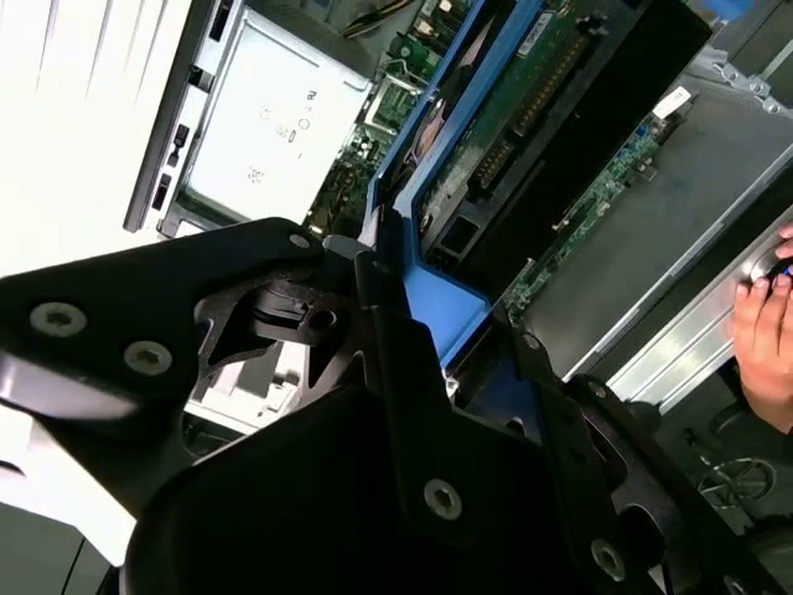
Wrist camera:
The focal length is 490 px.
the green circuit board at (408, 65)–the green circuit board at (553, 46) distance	31.1cm
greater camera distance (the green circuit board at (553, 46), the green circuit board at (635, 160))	the green circuit board at (635, 160)
